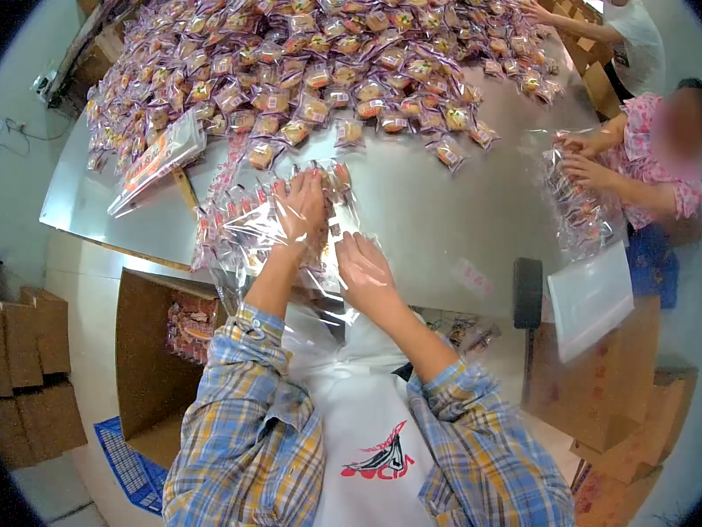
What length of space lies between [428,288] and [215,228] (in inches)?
17.45

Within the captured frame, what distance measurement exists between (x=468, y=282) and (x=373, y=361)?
0.26 metres

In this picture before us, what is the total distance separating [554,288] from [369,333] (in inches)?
18.15

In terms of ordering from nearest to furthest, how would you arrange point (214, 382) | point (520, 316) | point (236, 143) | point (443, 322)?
point (214, 382), point (520, 316), point (236, 143), point (443, 322)

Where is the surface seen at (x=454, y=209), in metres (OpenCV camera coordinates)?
(0.229, -0.121, 0.564)

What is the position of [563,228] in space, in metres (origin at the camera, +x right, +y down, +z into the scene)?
(0.562, -0.093, 0.549)

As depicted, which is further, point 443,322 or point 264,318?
point 443,322

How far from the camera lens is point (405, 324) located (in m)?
0.39

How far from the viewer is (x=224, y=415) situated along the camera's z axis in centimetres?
25.1

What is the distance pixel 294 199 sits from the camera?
1.467ft

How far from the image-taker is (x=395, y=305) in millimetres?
406

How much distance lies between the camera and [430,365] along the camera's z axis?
1.197 ft

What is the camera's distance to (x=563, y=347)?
51.0 centimetres

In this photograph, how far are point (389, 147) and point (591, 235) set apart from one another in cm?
58.9

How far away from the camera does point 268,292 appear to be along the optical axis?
0.39 meters

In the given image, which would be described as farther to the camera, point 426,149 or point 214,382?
point 426,149

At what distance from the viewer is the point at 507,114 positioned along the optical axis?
0.67 metres

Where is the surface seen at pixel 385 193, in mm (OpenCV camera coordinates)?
(74, -154, 577)

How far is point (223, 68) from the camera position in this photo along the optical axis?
0.48 m

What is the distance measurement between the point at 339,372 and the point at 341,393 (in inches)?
3.18

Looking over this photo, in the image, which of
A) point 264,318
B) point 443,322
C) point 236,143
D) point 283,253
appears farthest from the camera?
point 443,322

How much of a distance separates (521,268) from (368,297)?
385 mm

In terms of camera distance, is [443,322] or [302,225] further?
[443,322]
